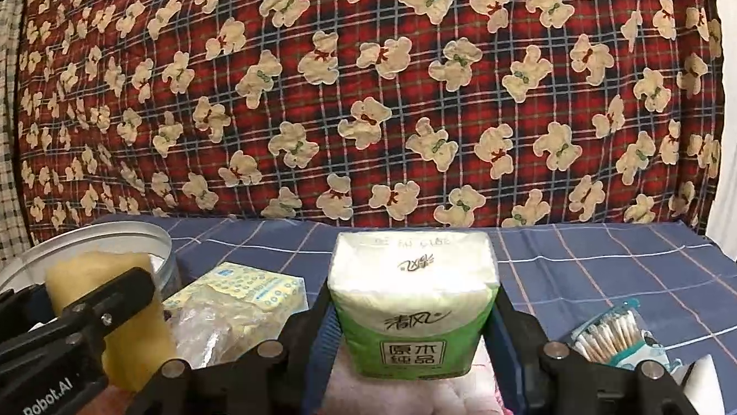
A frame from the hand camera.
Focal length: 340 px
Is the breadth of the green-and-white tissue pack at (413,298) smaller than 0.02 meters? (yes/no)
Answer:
No
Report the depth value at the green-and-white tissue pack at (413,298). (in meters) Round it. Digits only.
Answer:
0.09
